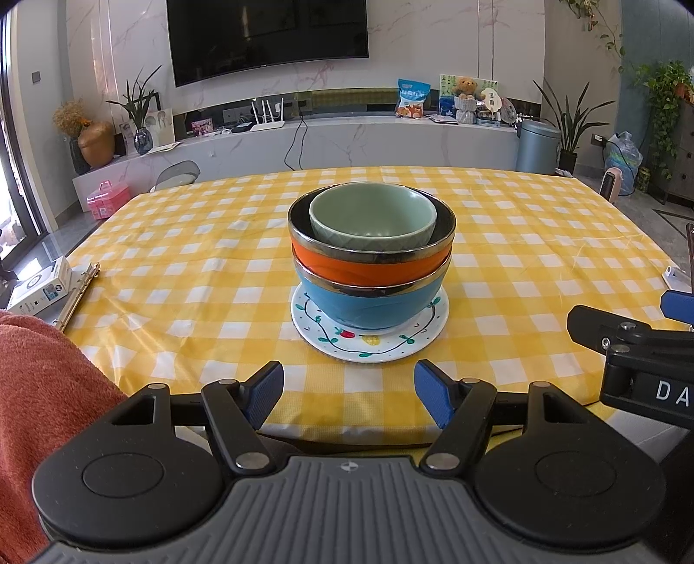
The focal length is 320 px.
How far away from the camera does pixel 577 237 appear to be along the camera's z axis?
42.9cm

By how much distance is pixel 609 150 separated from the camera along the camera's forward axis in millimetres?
1594

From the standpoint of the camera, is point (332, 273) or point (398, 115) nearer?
point (332, 273)

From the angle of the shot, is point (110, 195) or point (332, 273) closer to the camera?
point (332, 273)

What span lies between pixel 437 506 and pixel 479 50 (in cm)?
213.4

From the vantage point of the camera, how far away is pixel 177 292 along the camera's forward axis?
36.8 centimetres

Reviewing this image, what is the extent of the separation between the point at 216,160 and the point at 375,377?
1.812 metres

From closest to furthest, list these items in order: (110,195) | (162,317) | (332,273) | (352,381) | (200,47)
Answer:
1. (332,273)
2. (352,381)
3. (162,317)
4. (200,47)
5. (110,195)

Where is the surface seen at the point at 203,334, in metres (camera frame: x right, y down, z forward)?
(-0.150, 0.047, 0.312)

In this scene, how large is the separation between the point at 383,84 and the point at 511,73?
2.702 feet

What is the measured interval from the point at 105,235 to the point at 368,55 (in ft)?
5.250

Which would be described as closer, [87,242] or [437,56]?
[87,242]

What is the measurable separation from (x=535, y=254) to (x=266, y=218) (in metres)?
0.411

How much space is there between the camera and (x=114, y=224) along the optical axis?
0.571 meters

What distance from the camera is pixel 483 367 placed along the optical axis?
0.266m

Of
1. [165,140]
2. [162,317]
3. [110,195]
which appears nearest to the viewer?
[162,317]

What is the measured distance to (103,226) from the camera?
1.879 feet

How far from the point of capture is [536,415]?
7.1 centimetres

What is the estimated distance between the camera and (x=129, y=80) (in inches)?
56.81

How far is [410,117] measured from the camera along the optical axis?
1661mm

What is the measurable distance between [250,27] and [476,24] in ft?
4.242

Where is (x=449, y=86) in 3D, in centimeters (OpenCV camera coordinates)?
(59.4, -118.9, 156.5)

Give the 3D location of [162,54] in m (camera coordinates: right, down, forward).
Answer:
(-1.162, -1.475, 1.373)
